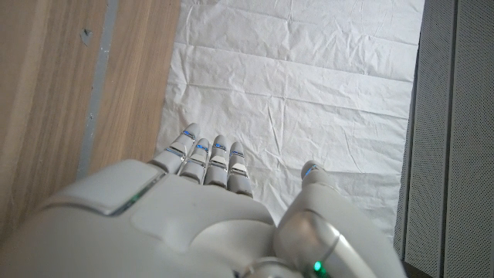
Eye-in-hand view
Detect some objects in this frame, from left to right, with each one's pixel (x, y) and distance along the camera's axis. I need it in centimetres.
1. gray tape strip: [110, 15]; 22.4 cm
2. white wrinkled cloth: [329, 83]; 56.1 cm
3. gray perforated panel: [424, 232]; 107.7 cm

